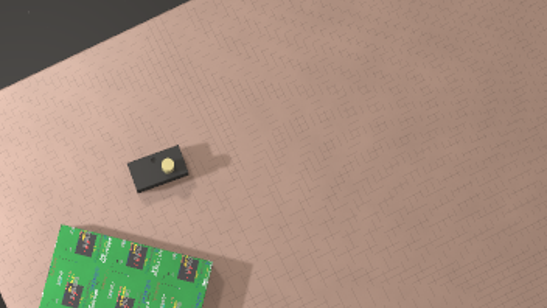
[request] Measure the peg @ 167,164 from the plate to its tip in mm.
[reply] Approx. 23 millimeters.
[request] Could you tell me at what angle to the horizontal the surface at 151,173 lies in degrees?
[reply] Approx. 1°.
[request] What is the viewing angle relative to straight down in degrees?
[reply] Approx. 12°.
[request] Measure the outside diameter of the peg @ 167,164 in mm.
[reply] Approx. 15 millimeters.
